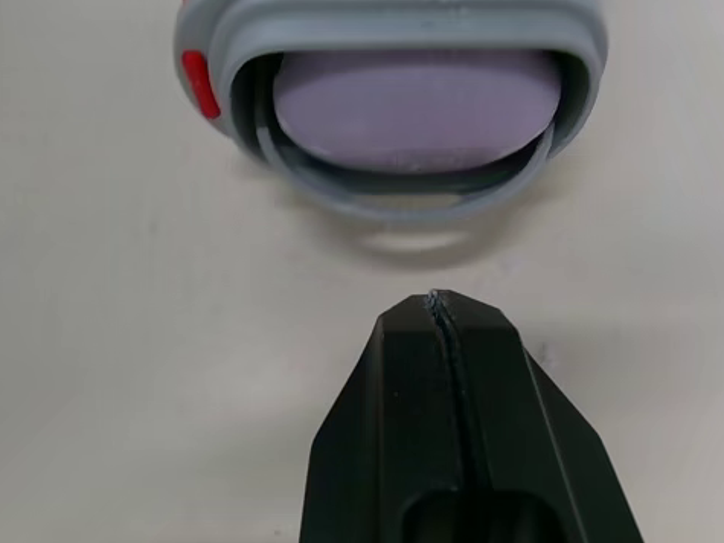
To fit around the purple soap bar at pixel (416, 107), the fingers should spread 0.018 m.
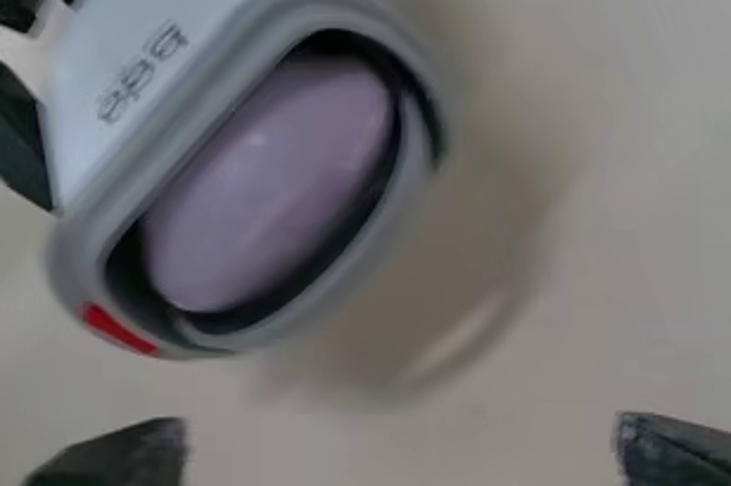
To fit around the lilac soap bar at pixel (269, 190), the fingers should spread 0.023 m.
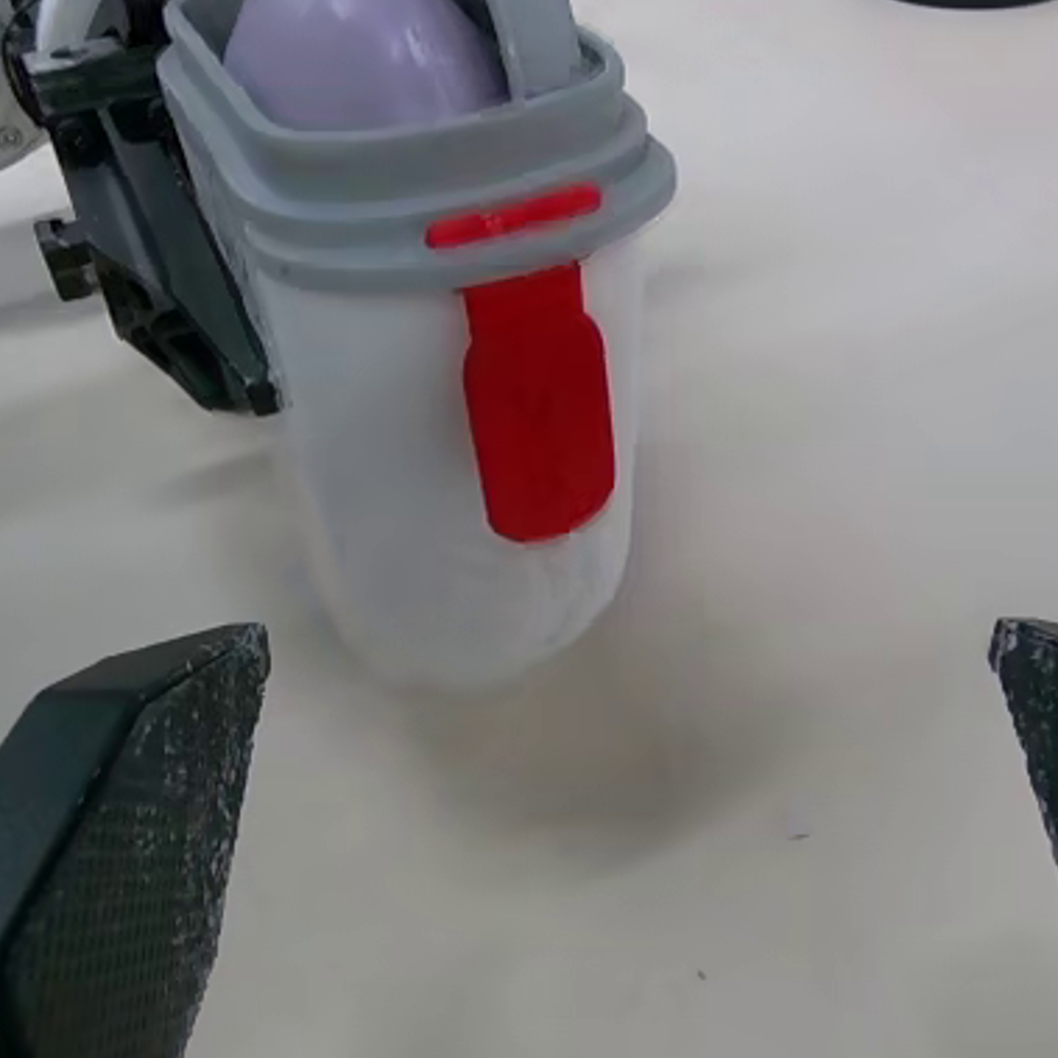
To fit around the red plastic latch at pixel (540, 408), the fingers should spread 0.014 m.
